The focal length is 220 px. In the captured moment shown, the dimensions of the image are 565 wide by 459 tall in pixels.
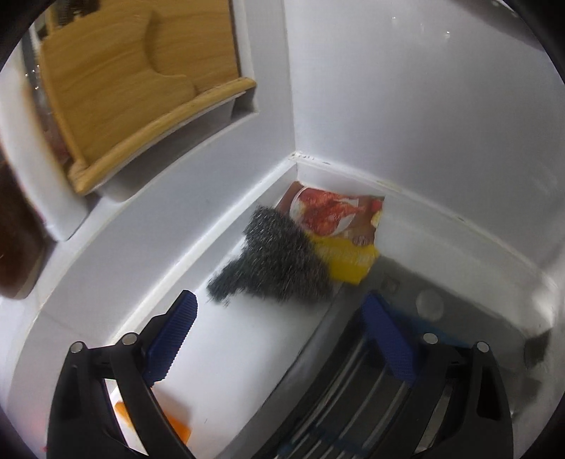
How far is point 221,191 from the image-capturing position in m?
0.21

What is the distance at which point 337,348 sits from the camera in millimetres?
176

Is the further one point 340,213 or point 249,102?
point 340,213

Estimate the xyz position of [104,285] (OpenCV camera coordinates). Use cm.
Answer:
(-14.4, 4.0, 13.3)

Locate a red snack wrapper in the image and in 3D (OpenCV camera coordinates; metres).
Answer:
(334, 216), at (0.068, -0.024, 0.259)

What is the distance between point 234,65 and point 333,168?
18.1 cm

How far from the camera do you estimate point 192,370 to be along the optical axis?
6.51 inches

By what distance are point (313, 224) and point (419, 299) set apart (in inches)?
5.96

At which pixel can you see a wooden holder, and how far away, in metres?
(134, 91), 0.093 metres

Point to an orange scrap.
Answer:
[177,428]

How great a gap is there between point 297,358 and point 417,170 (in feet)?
0.78

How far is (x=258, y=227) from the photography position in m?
0.21

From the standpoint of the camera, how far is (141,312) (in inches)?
6.65

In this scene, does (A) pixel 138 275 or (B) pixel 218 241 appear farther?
(B) pixel 218 241

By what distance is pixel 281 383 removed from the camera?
6.17 inches

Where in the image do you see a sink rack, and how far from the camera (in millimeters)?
(352, 405), 144 millimeters

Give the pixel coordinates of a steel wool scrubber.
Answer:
(271,265)

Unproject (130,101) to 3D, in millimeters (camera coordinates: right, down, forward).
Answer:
(-96, -87, 94)

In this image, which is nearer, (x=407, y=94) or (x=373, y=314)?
(x=373, y=314)

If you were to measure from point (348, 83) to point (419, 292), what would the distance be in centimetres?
24.0

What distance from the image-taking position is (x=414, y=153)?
196 millimetres

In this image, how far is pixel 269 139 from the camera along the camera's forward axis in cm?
24.3
